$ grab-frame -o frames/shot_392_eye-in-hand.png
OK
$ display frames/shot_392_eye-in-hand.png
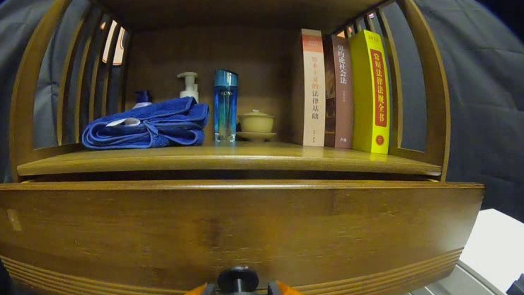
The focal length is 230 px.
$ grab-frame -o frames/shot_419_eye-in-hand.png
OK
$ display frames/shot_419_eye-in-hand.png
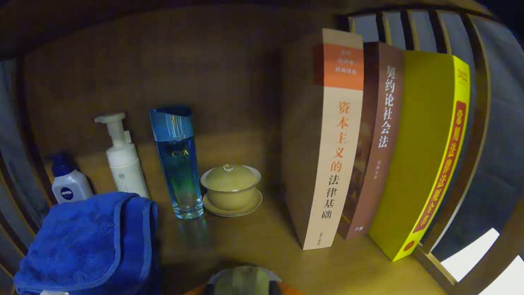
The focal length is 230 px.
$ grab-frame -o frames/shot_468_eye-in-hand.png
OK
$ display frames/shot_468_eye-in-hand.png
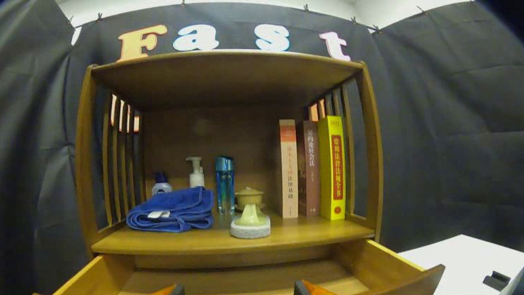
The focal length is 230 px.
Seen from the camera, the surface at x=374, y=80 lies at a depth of 1.25 meters.
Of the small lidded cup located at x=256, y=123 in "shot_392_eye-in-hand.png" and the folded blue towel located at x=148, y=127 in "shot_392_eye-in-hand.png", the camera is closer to the folded blue towel.
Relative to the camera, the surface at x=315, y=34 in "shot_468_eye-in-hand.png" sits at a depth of 1.28 meters.
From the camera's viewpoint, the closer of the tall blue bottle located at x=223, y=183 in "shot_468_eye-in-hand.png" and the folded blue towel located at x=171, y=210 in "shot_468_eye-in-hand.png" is the folded blue towel.
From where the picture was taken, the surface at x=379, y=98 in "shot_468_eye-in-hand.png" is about 1.21 meters away.
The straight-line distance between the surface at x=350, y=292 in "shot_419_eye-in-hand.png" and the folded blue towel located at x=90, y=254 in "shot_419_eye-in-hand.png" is 0.27 meters.
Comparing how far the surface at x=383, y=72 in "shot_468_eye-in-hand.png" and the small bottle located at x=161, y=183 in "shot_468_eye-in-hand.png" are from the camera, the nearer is the small bottle located at x=161, y=183 in "shot_468_eye-in-hand.png".
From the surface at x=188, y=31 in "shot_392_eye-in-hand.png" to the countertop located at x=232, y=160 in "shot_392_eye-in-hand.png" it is 0.52 meters.
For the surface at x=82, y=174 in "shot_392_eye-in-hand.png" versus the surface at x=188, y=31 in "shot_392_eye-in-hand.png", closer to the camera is the surface at x=82, y=174 in "shot_392_eye-in-hand.png".
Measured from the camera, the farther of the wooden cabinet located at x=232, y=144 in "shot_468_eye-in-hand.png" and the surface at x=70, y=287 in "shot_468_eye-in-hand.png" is the wooden cabinet located at x=232, y=144 in "shot_468_eye-in-hand.png".
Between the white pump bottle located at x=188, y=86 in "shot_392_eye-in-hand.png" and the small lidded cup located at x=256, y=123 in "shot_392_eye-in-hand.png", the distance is 0.19 meters.
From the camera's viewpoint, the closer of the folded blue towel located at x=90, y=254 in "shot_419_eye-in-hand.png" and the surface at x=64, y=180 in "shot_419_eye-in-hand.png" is the folded blue towel located at x=90, y=254 in "shot_419_eye-in-hand.png".
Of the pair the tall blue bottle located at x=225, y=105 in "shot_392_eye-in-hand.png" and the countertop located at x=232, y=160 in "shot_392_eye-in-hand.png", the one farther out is the tall blue bottle.
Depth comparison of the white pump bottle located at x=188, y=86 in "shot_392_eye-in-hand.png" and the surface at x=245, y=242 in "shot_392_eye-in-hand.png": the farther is the white pump bottle located at x=188, y=86 in "shot_392_eye-in-hand.png".
